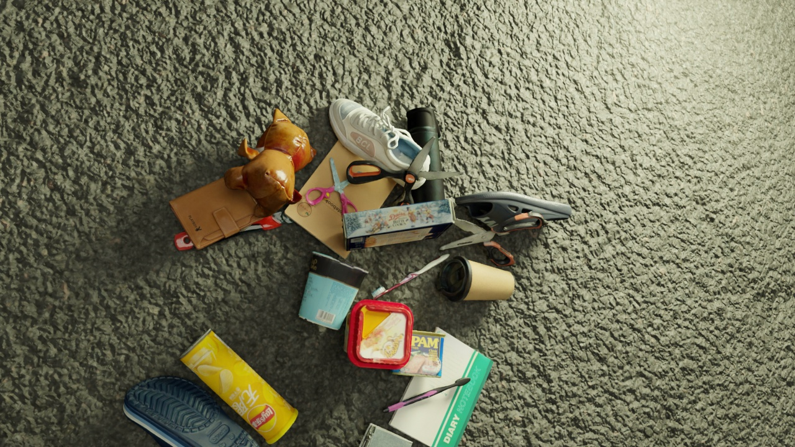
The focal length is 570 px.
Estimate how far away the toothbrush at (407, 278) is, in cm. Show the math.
Edge pixels: (372, 296), (448, 253)
Actual size across the view ~ 17.5 cm
Apparent size = sqrt((448 - 372)**2 + (296 - 253)**2) = 87 px
Depth = focal length * actual size / apparent size = 570 * 17.5 / 87 = 114.7 cm
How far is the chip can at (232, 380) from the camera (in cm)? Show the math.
Edge pixels: (194, 342), (287, 430)
Actual size across the view ~ 21.7 cm
Apparent size = sqrt((287 - 194)**2 + (430 - 342)**2) = 128 px
Depth = focal length * actual size / apparent size = 570 * 21.7 / 128 = 96.6 cm
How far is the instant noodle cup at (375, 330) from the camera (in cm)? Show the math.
Edge pixels: (379, 300), (379, 368)
Actual size across the view ~ 12.4 cm
Apparent size = 368 - 300 = 68 px
Depth = focal length * actual size / apparent size = 570 * 12.4 / 68 = 103.9 cm
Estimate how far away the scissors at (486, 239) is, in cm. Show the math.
Edge pixels: (441, 248), (544, 220)
Actual size across the view ~ 21.6 cm
Apparent size = sqrt((544 - 441)**2 + (248 - 220)**2) = 107 px
Depth = focal length * actual size / apparent size = 570 * 21.6 / 107 = 115.1 cm
